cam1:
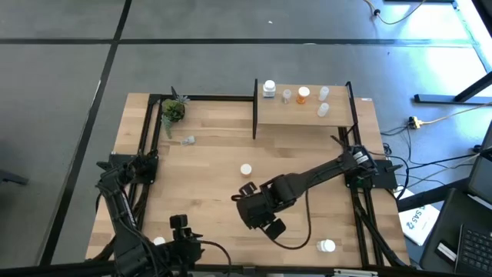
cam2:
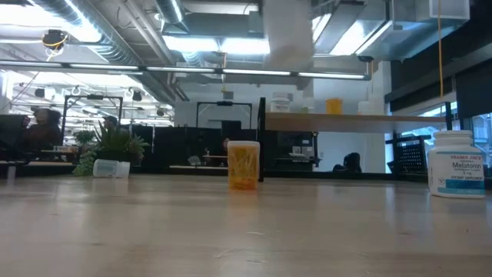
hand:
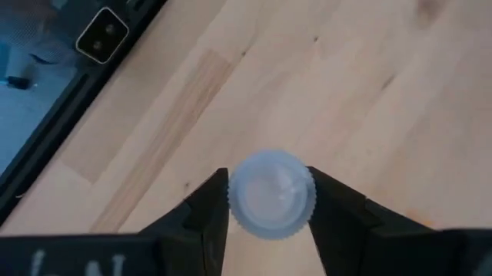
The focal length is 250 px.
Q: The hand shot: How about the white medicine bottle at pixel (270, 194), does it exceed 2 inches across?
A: No
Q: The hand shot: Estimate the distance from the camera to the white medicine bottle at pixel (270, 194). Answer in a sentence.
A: The depth at the white medicine bottle at pixel (270, 194) is 3.4 inches.
